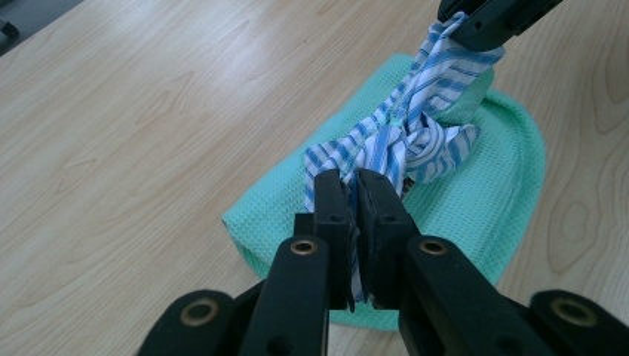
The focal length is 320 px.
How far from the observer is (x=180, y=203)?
201 millimetres

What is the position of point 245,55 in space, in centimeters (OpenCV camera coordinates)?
(-5.5, -9.9, 26.1)

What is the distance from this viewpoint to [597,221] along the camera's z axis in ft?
0.551

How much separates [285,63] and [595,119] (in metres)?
0.211

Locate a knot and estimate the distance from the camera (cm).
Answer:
(404,137), 10.4 cm

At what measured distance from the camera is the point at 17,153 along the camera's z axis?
237mm

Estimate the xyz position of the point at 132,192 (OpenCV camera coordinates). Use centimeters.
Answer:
(-11.8, 1.0, 20.9)

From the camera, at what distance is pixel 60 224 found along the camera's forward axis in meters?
0.203

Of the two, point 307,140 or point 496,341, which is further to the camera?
point 307,140

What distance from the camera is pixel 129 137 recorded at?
233 millimetres

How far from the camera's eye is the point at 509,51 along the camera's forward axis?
232 mm

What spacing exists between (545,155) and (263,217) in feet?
0.522

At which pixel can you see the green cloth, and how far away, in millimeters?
[476,200], 175 millimeters

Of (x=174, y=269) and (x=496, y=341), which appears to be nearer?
(x=496, y=341)

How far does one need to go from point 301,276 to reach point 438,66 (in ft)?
0.350

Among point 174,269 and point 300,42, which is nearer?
point 174,269

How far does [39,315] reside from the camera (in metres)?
0.177

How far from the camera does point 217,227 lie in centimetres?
19.1

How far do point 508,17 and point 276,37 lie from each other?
0.184 metres
